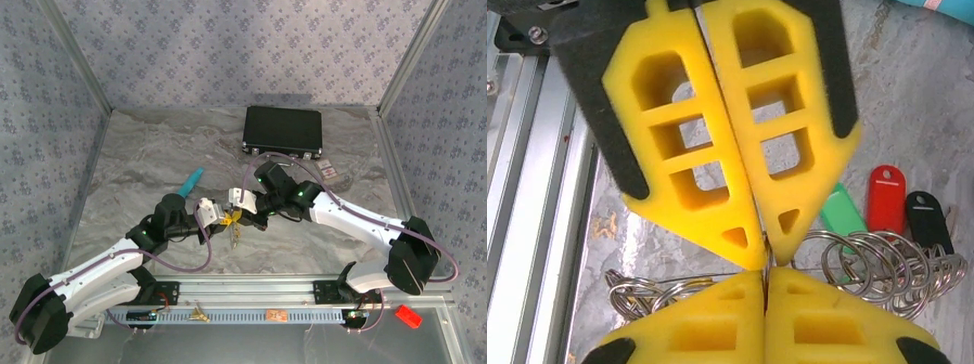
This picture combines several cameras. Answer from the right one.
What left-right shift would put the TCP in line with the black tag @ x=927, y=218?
9.6 cm to the right

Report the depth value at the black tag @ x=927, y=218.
~24.4 cm

